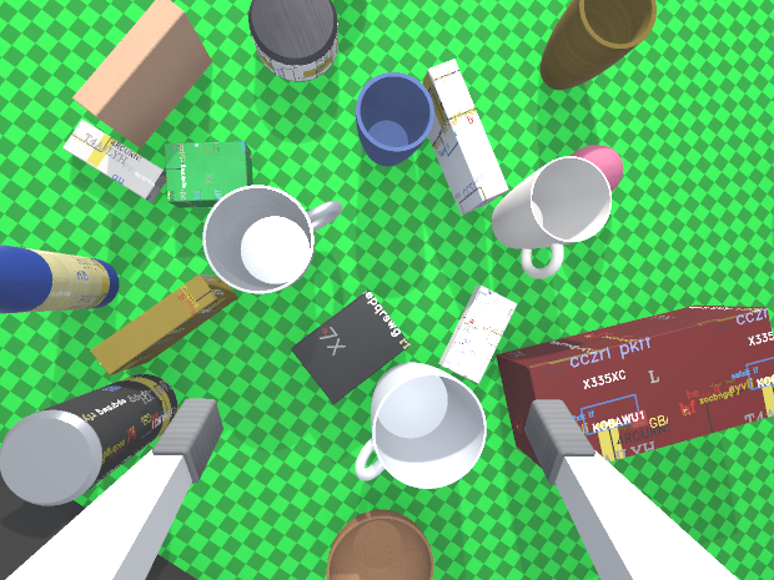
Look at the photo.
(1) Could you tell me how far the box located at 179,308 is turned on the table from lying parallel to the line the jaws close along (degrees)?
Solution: Roughly 36°
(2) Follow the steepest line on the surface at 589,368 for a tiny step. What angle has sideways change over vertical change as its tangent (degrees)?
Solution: Roughly 90°
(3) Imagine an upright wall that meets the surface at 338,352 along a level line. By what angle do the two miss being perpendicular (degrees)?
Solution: Roughly 0°
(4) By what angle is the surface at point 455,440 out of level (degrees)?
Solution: Roughly 85°
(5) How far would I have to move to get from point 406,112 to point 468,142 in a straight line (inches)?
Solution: Roughly 3 inches
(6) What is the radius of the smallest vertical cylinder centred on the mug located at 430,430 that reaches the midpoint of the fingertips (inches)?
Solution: Roughly 4 inches
